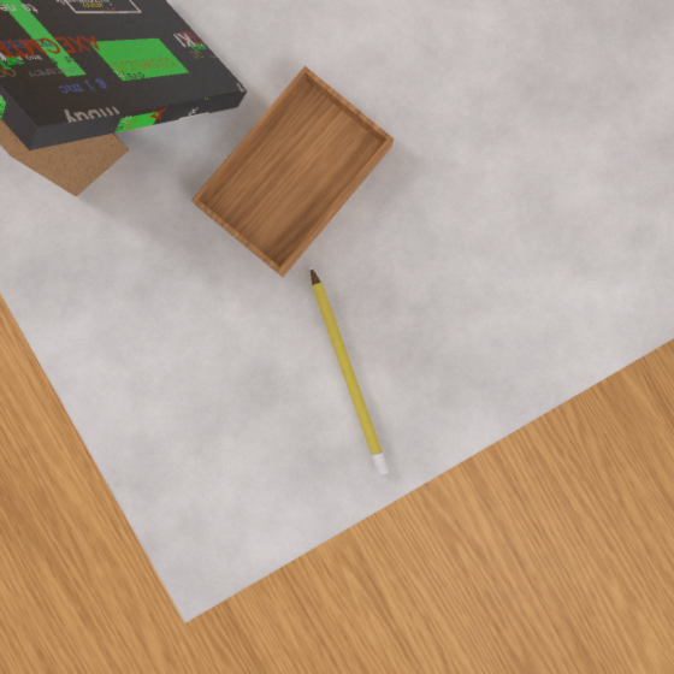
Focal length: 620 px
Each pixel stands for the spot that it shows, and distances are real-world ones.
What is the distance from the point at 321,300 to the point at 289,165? 9.3 cm.
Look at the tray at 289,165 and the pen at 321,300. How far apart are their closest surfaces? 0.9 cm.
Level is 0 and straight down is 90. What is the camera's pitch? 88 deg.
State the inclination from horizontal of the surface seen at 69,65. 49 deg.
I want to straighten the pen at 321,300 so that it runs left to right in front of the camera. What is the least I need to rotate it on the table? 70 deg.
